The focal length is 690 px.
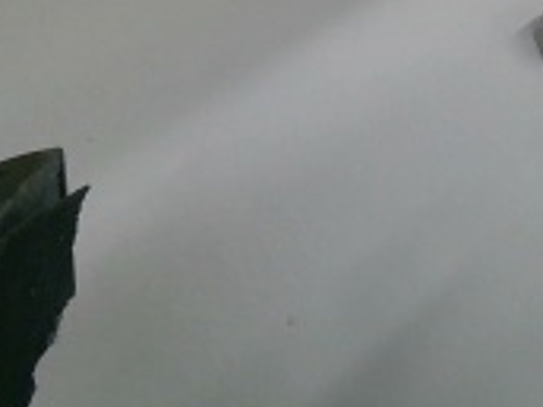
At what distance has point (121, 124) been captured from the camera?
209 millimetres

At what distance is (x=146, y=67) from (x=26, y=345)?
0.15m

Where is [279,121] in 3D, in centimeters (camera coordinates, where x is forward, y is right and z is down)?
(21.0, 0.2, -2.6)

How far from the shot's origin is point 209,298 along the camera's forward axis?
0.18 m

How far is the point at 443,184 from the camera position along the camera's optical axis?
0.654ft

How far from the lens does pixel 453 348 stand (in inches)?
6.92

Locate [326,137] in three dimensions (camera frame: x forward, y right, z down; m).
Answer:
(0.207, 0.017, -0.020)

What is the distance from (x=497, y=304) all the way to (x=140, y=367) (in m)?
0.09

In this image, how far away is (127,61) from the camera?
22.2cm

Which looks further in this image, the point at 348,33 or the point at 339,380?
the point at 348,33

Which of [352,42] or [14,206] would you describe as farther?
[352,42]

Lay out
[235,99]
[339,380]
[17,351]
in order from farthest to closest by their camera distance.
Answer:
1. [235,99]
2. [339,380]
3. [17,351]

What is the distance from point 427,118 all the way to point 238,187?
0.207ft

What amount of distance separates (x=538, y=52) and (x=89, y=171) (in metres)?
0.15

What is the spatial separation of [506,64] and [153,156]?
0.386 feet

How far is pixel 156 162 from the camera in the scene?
7.99 inches

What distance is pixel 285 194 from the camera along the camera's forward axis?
0.20 metres

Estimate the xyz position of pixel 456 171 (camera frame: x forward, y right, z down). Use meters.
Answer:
(0.201, 0.054, -0.010)

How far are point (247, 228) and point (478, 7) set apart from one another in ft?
0.38

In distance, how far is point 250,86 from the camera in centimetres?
21.6

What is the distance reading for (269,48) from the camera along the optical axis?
22.4 cm

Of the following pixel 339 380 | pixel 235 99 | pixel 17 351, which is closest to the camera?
pixel 17 351
